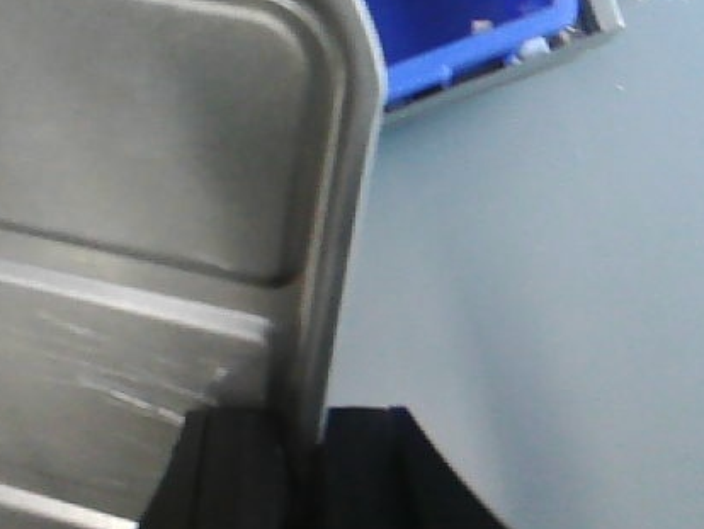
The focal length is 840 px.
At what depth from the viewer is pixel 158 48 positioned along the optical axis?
109 millimetres

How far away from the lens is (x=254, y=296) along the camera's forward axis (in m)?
0.120

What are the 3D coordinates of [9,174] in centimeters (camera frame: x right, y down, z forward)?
(-5.0, -1.3, 11.8)

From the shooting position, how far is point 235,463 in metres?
0.095

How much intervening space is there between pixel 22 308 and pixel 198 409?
0.105 feet

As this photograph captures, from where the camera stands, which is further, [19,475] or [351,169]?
[19,475]

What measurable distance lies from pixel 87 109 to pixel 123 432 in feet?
0.172

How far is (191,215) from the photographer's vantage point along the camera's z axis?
0.382ft

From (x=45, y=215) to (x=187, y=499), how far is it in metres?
0.052

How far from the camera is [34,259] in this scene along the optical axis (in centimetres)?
12.4

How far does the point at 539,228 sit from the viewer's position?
3.164 feet

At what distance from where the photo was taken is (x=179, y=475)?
94 mm

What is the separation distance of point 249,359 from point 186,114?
3.5 cm

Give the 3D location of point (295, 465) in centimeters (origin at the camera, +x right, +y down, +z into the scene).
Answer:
(-0.7, 2.4, 10.0)

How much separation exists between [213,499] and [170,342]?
36 mm

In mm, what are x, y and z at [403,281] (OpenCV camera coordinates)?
(60, 19, 985)

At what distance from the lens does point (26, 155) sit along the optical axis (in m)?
0.116

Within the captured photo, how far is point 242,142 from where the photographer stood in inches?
4.49

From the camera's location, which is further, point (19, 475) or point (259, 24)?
point (19, 475)

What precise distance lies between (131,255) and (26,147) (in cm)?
2.1
